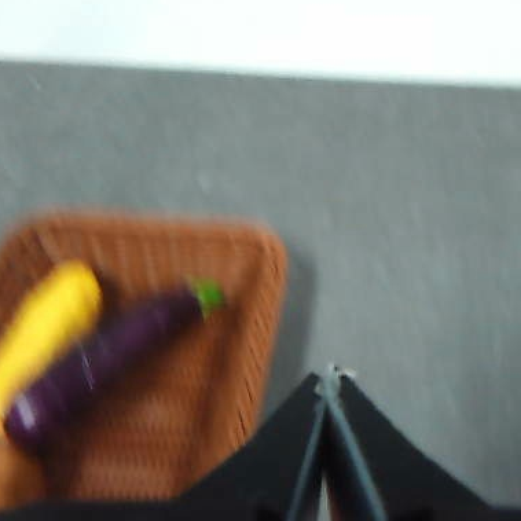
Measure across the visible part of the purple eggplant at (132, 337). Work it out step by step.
Real size ≈ 15.0 cm
Endpoints: (8, 434), (205, 281)
Size in the image = √((205 - 8)² + (434 - 281)²) = 249 px
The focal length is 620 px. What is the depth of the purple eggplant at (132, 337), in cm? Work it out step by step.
Distance from the camera = focal length × real size / size in the image = 620 × 15.0 / 249 = 37.3 cm
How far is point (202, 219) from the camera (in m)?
0.51
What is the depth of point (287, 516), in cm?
7.9
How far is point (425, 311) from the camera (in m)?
0.46
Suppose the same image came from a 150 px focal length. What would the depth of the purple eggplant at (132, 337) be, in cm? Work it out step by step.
Distance from the camera = focal length × real size / size in the image = 150 × 15.0 / 249 = 9.0 cm
